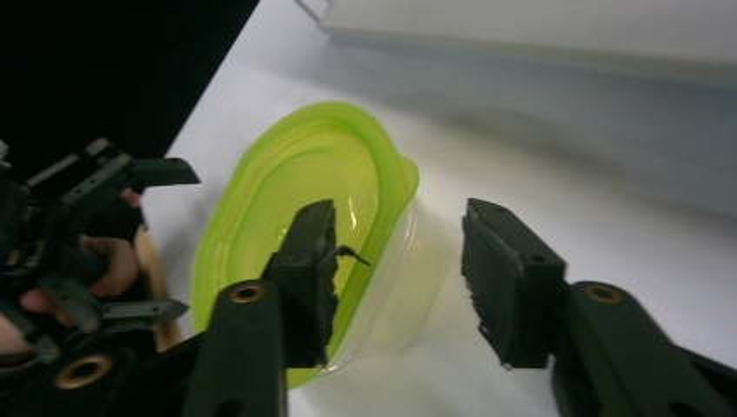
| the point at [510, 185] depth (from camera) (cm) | 15.1 |
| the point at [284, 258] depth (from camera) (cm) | 7.5 |
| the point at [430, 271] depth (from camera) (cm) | 16.2 |
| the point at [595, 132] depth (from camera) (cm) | 13.6 |
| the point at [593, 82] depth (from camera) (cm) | 14.2 |
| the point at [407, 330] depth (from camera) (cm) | 15.9 |
